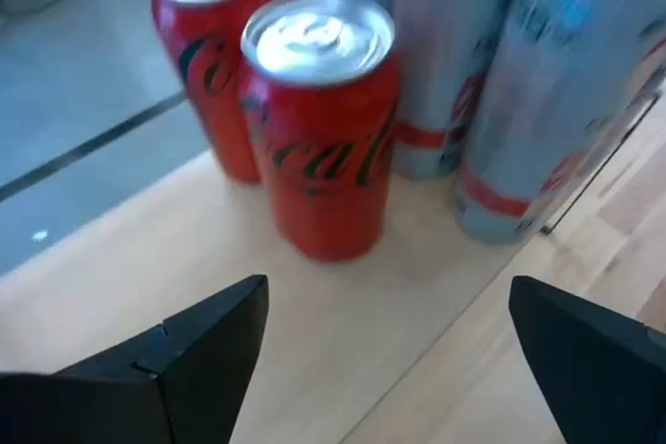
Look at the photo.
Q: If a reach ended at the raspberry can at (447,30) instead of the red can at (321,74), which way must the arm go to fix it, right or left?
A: left
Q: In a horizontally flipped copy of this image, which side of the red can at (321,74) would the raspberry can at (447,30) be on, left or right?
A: left
